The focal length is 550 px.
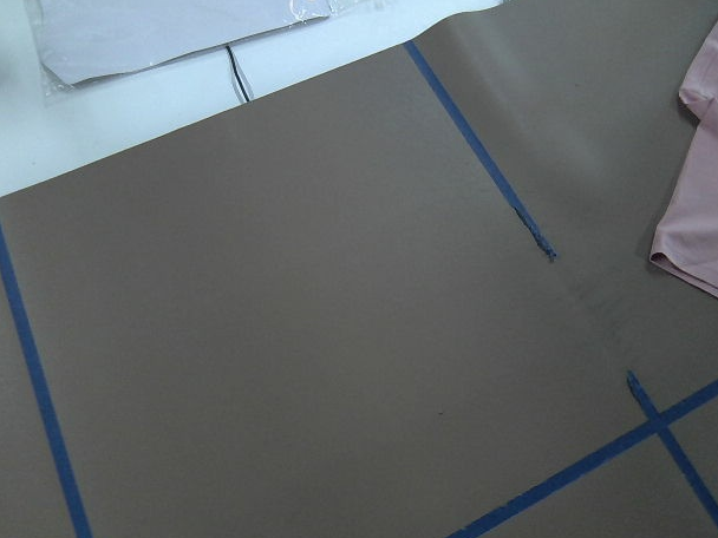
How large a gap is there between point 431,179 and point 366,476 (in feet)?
0.823

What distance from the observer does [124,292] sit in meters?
0.439

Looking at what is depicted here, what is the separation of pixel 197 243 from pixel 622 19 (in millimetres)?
471

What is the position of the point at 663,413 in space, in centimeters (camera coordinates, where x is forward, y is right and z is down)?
(41.6, 23.1, 11.0)

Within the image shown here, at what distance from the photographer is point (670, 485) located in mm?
397

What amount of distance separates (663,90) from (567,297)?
0.241m

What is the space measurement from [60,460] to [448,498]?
280 mm

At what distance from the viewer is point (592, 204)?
1.568ft

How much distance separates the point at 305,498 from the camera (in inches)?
15.30

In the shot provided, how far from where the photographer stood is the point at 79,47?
648mm

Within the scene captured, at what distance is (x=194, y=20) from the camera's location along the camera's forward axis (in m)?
0.666

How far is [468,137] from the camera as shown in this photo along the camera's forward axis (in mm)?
499

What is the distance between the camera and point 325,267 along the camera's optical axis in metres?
0.451

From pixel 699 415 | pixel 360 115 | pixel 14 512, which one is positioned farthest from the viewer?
pixel 360 115

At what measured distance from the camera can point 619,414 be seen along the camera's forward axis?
415mm

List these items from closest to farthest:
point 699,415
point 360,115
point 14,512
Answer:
point 14,512, point 699,415, point 360,115

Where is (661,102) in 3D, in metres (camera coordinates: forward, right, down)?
(0.519, 0.286, -0.158)

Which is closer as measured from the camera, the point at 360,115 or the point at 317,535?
the point at 317,535

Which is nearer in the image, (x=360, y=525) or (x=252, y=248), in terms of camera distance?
(x=360, y=525)

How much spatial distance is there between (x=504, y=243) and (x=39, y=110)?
1.738ft

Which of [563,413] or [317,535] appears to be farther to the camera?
[563,413]

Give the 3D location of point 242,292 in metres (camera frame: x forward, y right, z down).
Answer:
(0.442, -0.094, 0.019)

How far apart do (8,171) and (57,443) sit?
0.338m
